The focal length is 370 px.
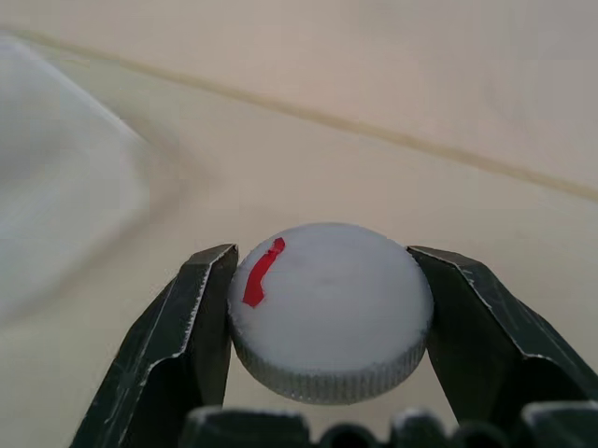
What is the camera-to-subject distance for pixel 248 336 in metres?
0.075

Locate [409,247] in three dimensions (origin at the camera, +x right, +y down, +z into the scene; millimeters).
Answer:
(31, 7, 100)

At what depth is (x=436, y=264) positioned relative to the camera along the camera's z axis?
8.4cm

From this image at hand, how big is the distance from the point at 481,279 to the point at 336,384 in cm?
3.4

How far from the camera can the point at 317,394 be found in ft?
0.229

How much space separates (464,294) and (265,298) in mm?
40

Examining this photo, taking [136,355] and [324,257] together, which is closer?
[136,355]

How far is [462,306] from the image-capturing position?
2.82 inches

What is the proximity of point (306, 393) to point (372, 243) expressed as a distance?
40 millimetres

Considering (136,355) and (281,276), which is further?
(281,276)

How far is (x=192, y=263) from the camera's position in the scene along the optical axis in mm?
83

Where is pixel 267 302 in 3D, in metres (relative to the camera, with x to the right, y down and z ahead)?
(-0.006, 0.017, 0.079)

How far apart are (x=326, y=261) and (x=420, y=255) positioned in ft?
0.082

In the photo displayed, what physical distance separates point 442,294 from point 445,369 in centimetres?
1.6

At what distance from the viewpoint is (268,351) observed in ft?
0.235

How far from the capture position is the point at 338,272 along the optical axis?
0.085m

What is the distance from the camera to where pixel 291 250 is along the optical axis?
9.1cm

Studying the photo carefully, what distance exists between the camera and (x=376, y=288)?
82 mm

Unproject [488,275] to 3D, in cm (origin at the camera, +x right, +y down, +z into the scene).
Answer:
(3.9, 1.0, 7.3)

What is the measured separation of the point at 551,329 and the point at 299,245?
0.054 metres
